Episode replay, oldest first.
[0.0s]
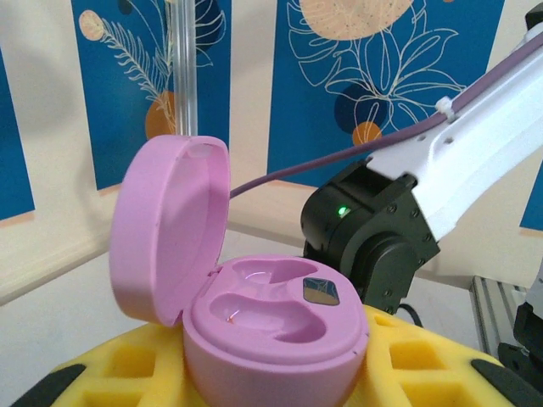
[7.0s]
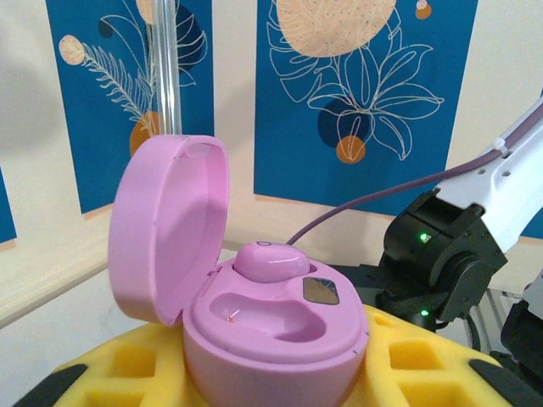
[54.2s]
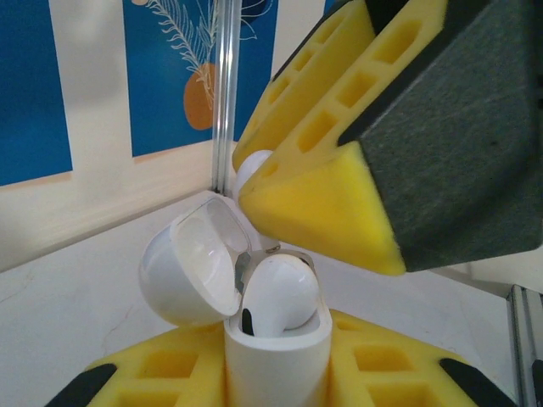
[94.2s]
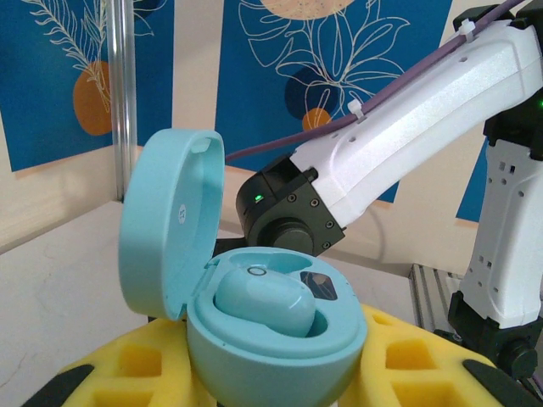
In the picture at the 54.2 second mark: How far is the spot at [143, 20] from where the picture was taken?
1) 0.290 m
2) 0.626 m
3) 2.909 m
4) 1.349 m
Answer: 2)
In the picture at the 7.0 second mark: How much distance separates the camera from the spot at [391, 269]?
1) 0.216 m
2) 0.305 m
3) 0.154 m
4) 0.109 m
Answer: 2)
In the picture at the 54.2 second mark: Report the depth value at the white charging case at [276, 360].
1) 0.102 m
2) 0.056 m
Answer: 2)
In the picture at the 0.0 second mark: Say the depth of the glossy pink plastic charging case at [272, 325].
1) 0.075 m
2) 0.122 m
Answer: 1)
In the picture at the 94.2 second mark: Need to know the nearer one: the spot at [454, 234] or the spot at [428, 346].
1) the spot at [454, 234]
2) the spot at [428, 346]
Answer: 2)
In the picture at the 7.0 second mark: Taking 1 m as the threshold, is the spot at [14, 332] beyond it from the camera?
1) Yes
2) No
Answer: 2)
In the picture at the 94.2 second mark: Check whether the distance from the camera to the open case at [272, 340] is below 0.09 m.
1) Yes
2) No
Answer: 1)
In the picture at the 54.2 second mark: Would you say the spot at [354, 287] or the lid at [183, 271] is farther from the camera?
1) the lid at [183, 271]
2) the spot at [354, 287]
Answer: 2)
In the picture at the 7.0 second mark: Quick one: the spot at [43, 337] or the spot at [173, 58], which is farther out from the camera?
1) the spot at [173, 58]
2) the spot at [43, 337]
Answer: 1)
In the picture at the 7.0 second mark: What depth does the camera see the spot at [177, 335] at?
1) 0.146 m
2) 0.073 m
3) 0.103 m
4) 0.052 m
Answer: 2)
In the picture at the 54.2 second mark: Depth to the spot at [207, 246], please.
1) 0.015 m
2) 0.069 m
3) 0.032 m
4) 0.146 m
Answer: 2)
